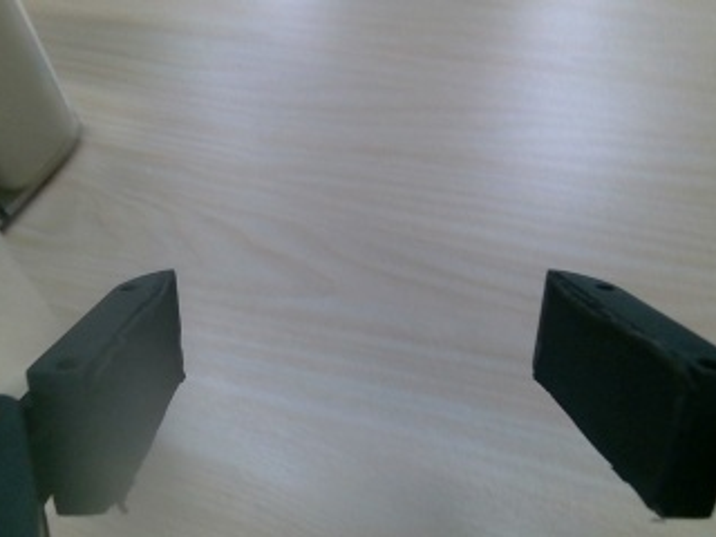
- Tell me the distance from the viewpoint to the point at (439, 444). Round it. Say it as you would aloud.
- sixteen centimetres
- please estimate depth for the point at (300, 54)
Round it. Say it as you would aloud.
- twenty-nine centimetres
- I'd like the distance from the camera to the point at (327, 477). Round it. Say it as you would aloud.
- sixteen centimetres
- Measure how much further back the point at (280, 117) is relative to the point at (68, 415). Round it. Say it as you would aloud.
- nineteen centimetres
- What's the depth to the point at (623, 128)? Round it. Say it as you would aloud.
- twenty-five centimetres
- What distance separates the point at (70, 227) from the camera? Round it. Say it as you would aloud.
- twenty-one centimetres
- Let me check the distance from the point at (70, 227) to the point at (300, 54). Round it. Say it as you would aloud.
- seventeen centimetres
